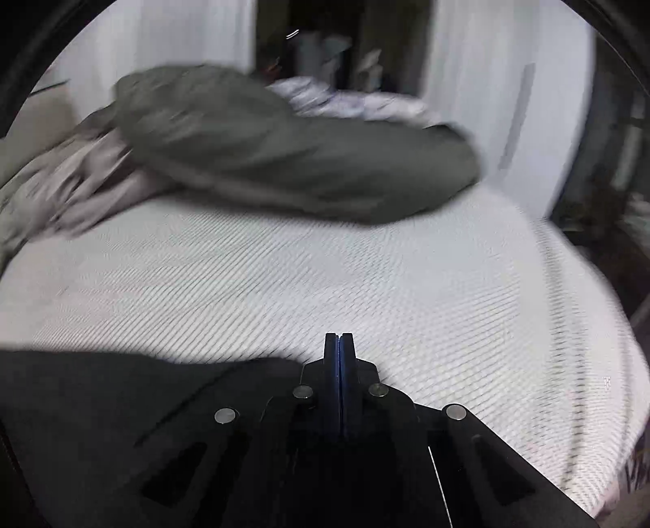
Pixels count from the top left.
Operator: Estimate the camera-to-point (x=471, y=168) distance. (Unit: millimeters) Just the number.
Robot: 462
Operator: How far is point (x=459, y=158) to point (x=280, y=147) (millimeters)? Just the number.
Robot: 366
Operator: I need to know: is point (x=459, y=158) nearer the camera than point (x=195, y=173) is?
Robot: no
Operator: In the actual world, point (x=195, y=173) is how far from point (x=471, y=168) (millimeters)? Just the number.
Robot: 562
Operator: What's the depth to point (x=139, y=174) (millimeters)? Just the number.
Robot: 406
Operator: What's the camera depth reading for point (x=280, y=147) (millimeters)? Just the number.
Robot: 333
